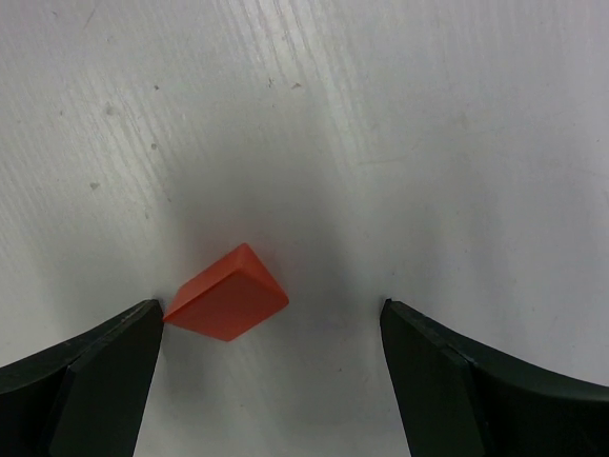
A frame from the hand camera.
The width of the small red block located at (236, 294) is 33 millimeters.
The depth of the small red block located at (236, 294) is 133 millimeters.
